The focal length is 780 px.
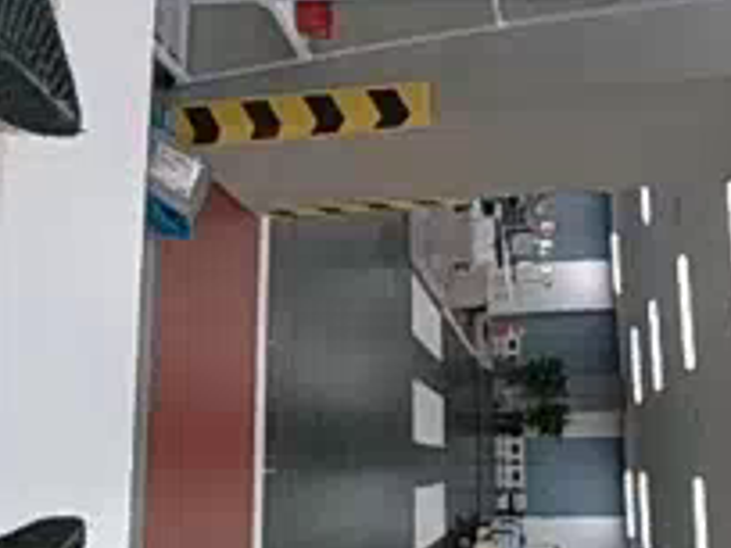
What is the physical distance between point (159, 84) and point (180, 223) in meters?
0.440

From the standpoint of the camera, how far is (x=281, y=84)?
7.558 ft

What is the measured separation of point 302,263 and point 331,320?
536 mm

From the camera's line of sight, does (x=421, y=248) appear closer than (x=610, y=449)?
Yes

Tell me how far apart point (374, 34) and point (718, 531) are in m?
6.638

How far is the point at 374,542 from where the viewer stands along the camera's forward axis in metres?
4.958

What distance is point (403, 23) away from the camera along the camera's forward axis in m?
2.272

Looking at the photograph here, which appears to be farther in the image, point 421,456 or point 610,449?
point 610,449

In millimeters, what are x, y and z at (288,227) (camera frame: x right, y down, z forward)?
(-357, -212, 3671)

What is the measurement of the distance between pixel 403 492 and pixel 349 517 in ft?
5.379

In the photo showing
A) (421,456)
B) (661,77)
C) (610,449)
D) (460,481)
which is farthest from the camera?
(610,449)

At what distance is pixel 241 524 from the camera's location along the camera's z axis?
9.527ft

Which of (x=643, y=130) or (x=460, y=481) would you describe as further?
(x=460, y=481)

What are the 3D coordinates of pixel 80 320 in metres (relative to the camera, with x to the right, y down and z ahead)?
(-0.175, 0.029, 0.482)

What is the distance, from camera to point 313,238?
4058 mm

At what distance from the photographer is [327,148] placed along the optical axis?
247.9 centimetres

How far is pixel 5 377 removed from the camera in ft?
1.356

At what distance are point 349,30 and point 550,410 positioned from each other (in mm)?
13115

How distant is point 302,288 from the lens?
382.2 centimetres

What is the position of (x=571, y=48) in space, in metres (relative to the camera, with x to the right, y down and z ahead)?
(0.560, -0.611, 2.135)

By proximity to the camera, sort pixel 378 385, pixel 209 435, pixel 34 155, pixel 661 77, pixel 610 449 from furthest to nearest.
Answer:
pixel 610 449 > pixel 378 385 > pixel 209 435 > pixel 661 77 > pixel 34 155

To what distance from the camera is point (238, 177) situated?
270.8 cm

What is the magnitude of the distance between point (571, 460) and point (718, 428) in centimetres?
746.6
